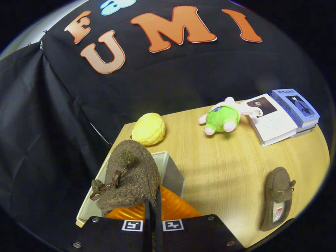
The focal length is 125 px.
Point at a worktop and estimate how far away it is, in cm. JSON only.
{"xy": [242, 164], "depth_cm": 31.3}
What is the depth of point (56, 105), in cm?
69.6
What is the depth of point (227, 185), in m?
0.290
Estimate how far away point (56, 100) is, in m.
0.689
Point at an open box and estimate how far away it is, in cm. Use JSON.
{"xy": [169, 166], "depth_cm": 25.8}
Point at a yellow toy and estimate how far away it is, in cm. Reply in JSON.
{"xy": [149, 128], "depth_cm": 51.8}
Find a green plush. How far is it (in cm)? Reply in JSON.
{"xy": [222, 117], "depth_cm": 36.8}
